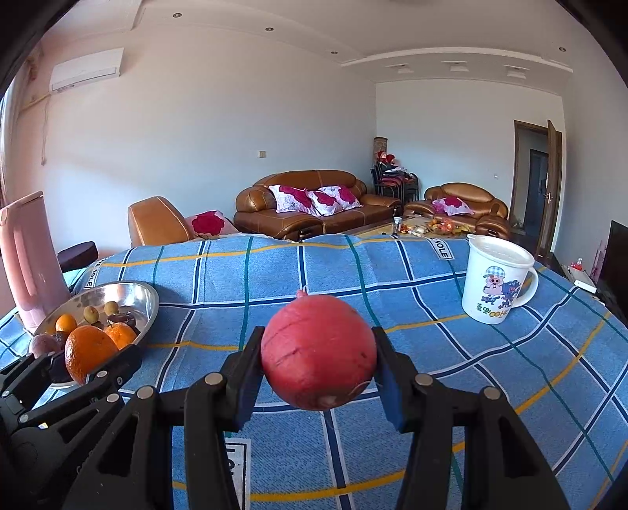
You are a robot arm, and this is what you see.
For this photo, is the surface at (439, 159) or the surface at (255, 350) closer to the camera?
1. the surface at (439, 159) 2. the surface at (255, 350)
2
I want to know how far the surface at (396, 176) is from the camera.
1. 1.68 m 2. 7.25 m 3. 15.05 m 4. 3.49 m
4
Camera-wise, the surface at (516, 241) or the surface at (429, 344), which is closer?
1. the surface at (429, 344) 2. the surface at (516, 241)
1
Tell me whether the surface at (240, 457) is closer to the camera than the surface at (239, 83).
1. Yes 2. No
1
